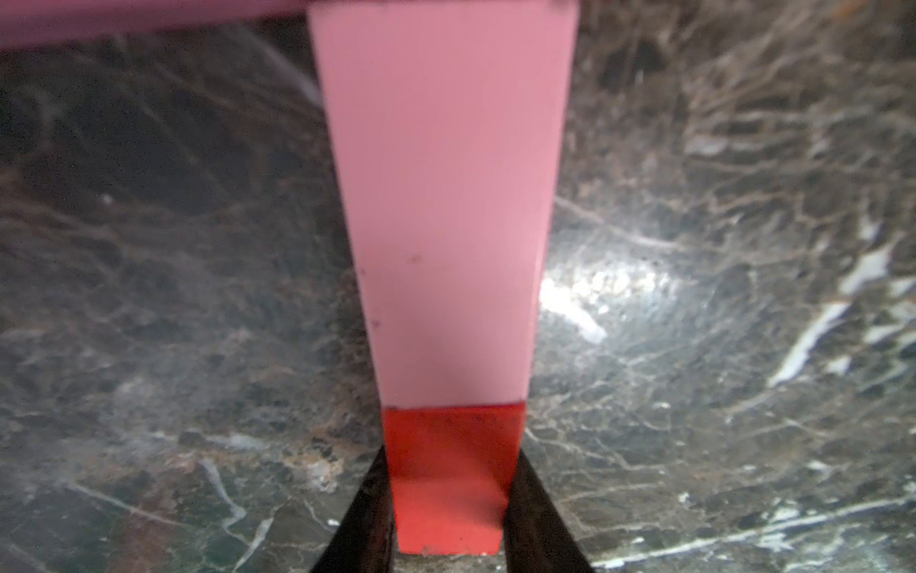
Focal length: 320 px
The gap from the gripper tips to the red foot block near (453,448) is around 3.0 cm.
